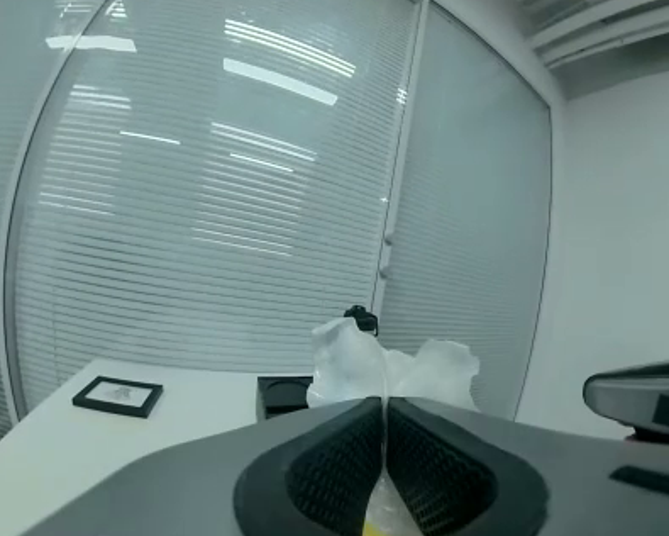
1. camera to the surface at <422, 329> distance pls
About 844 mm
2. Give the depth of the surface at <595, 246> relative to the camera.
About 930 mm
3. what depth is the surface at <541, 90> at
About 1084 mm
